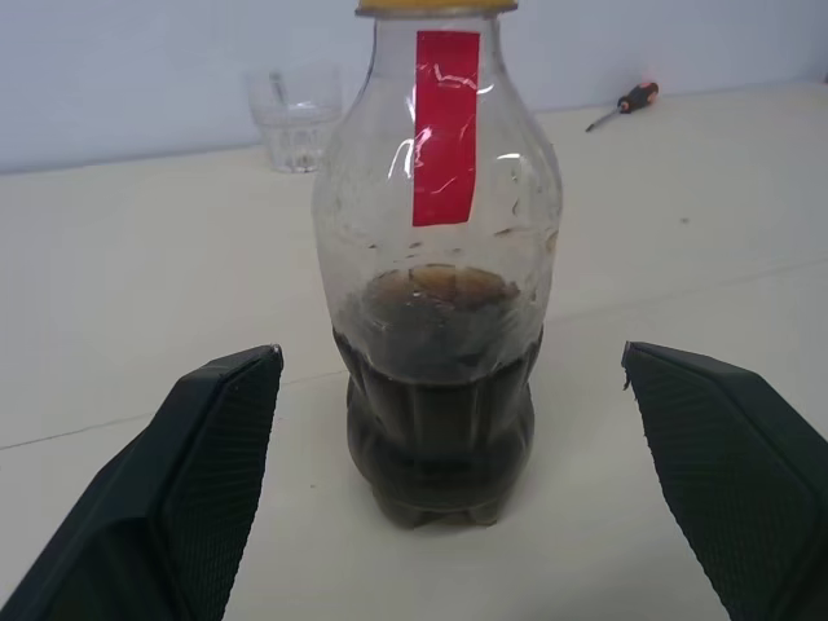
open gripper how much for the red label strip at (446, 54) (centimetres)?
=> The red label strip at (446, 54): about 1.1 cm.
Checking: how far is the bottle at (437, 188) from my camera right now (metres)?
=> The depth is 0.102 m.
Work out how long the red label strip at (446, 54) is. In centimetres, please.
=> About 3.5 cm, I think.
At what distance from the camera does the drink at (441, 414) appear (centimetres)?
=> Roughly 13.3 cm.
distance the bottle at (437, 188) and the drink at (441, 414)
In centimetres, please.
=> My estimate is 6.0 cm.
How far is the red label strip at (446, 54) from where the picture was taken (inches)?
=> Roughly 3.6 in from the viewpoint.
